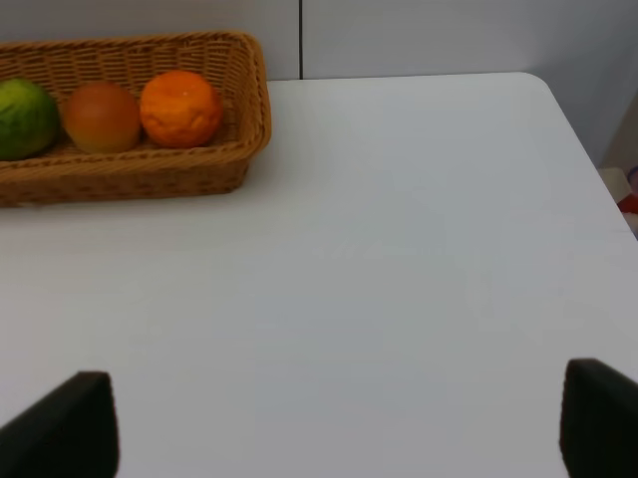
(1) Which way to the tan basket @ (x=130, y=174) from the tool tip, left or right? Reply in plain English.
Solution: Measured against the claw, the tan basket @ (x=130, y=174) lies left.
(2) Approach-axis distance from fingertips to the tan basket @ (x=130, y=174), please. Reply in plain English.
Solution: The axial distance from the jaws to the tan basket @ (x=130, y=174) is 376 mm.
